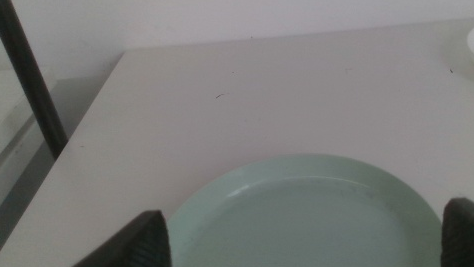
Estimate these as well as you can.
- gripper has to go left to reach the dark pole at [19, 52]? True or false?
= True
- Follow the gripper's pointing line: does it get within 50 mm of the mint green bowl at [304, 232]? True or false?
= False
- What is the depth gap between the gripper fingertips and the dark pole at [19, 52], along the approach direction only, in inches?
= 11.7
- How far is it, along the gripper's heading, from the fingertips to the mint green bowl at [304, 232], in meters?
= 0.174
